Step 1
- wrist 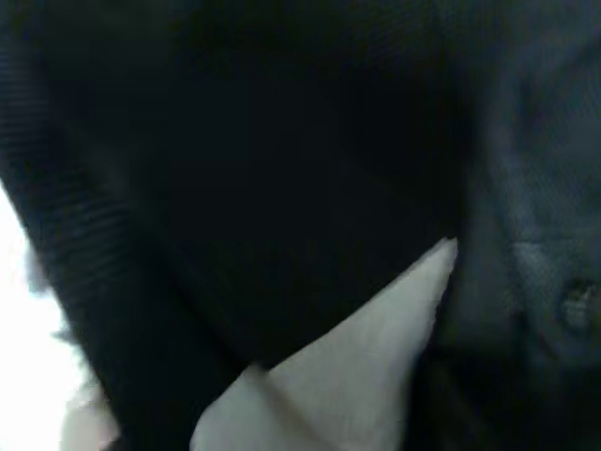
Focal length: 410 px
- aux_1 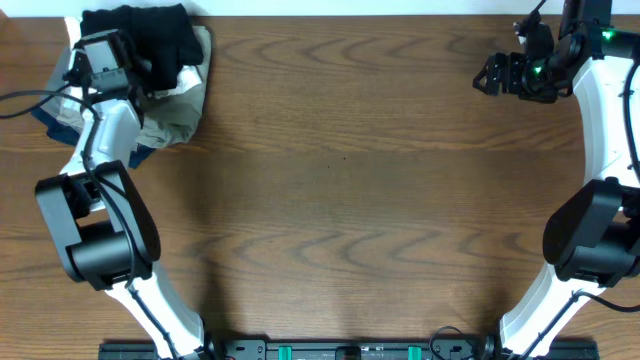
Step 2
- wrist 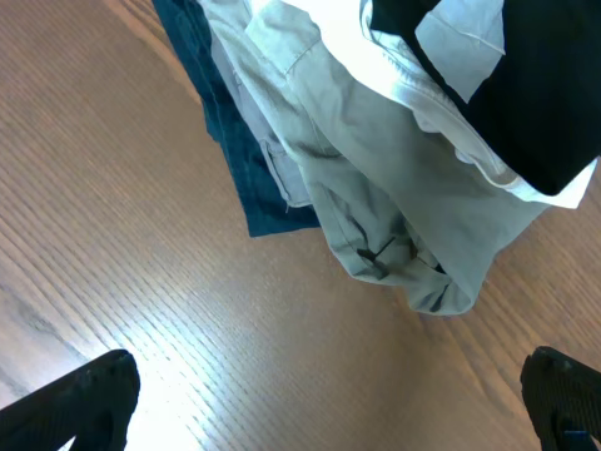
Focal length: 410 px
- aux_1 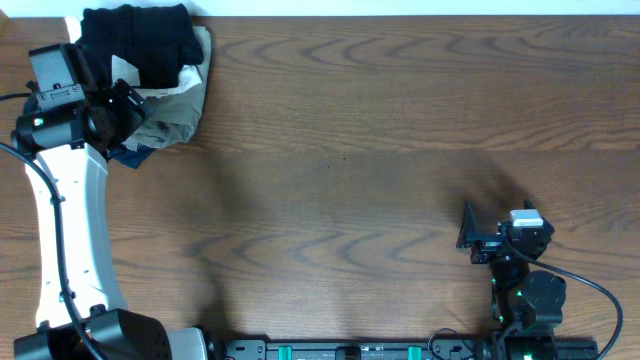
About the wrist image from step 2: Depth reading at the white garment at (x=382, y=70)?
9.1 inches.
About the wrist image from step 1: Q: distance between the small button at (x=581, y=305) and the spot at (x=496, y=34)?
3.0 inches.
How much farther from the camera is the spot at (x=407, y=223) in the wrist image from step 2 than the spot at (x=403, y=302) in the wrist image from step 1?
6.6 inches.
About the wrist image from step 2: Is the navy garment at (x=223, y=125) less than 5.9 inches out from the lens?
No.
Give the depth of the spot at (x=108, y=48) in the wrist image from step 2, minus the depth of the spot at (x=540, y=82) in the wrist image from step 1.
8.7 inches.
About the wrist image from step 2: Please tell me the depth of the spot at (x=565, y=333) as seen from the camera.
13.0 inches.
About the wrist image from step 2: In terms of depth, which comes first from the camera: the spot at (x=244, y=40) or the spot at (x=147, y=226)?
The spot at (x=244, y=40).
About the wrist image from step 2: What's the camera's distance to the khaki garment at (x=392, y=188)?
9.3 inches.
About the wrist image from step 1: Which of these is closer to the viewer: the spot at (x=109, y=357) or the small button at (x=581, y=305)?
The spot at (x=109, y=357).
